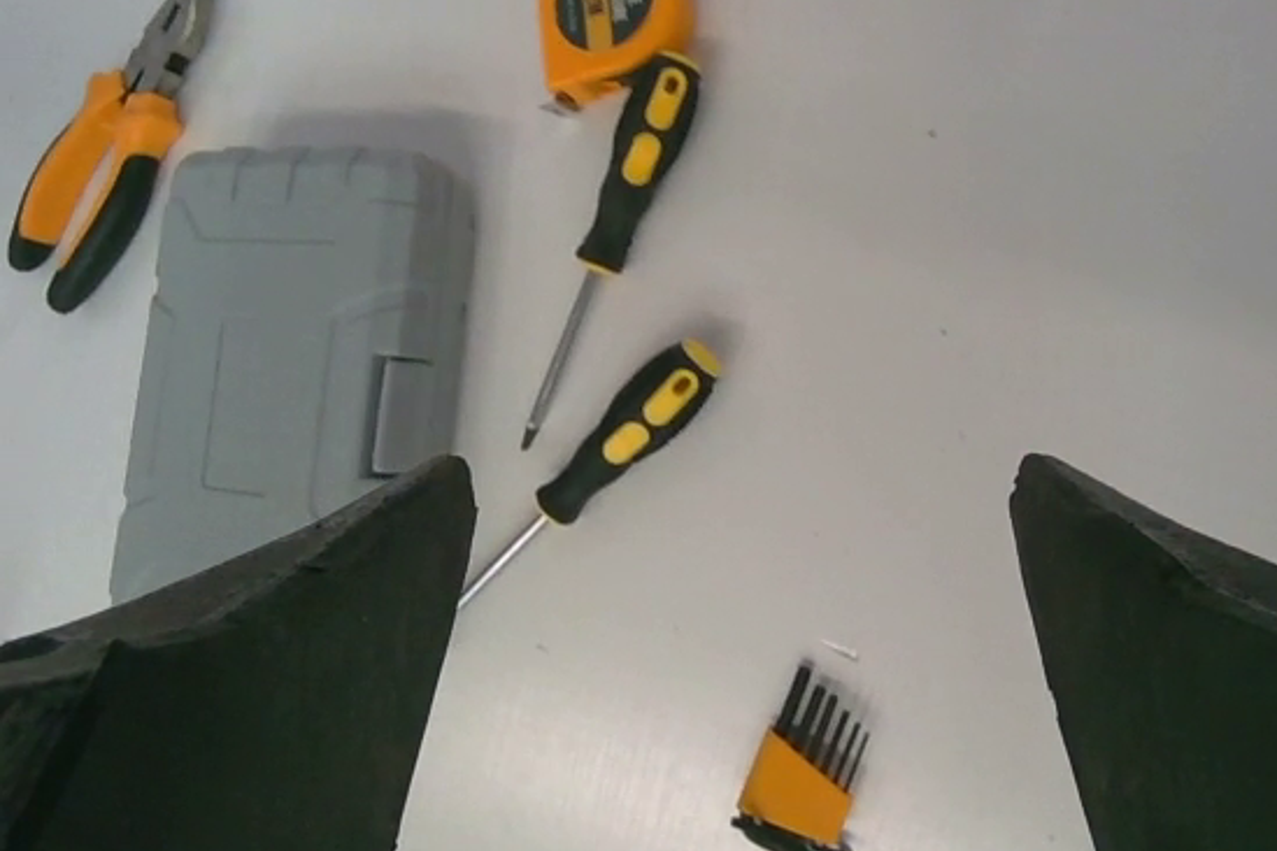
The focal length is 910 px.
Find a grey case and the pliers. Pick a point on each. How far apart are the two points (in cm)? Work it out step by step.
Grey case: at (308, 312), depth: about 32.7 cm
Pliers: at (126, 115), depth: about 39.9 cm
Difference across the image: about 14.9 cm
Depth difference = 39.9 - 32.7 = 7.2 cm
Straight-line distance = sqrt(difference across the image^2 + depth difference^2) = sqrt(14.9^2 + 7.2^2) = 16.5 cm
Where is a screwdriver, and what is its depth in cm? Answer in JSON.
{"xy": [659, 112], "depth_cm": 32.5}
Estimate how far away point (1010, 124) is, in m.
0.31
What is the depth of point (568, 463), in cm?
33.2
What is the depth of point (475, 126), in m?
0.37
